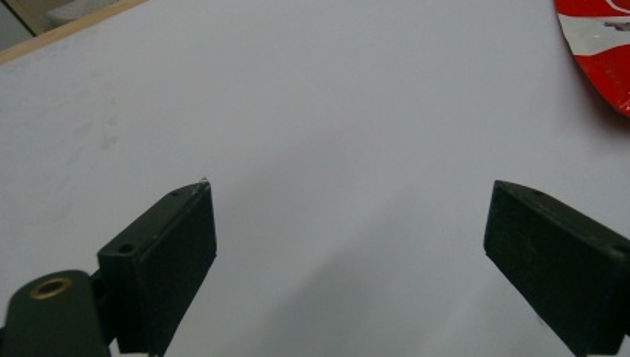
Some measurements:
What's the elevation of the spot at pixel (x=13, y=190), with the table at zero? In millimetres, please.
0 millimetres
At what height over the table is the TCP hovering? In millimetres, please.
48 millimetres
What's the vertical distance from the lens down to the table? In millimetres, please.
146 millimetres
